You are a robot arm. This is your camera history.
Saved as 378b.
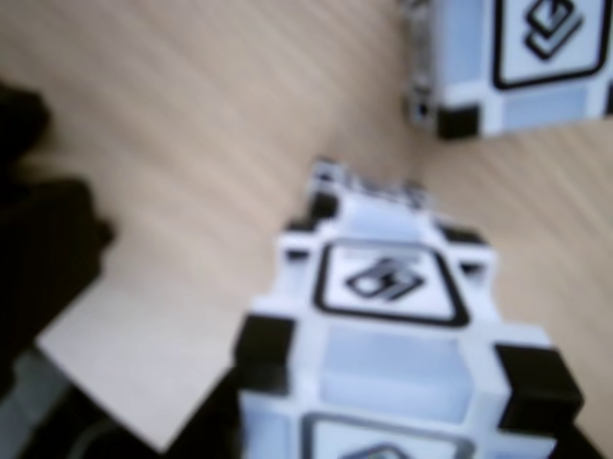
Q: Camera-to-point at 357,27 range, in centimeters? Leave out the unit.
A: 11.5
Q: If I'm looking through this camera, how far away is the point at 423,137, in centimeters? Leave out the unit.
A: 13.5
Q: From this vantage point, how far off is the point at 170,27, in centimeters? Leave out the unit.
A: 11.2
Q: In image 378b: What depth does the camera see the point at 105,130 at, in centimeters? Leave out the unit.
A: 13.0
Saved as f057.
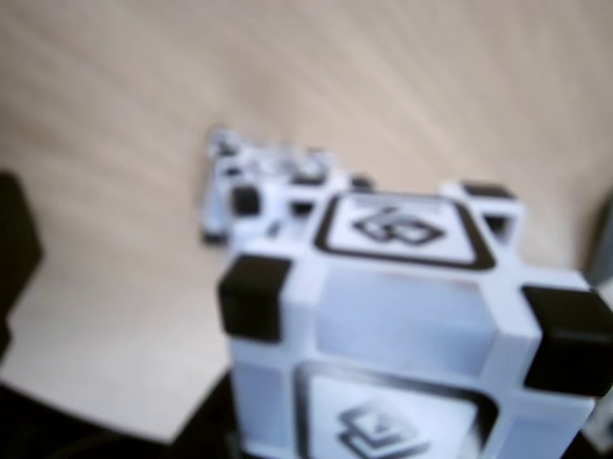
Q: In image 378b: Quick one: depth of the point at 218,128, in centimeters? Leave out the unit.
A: 13.1
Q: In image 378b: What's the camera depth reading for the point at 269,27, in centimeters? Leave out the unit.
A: 11.4
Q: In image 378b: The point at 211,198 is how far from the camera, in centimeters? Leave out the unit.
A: 14.8
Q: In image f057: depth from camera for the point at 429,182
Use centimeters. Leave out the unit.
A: 17.3
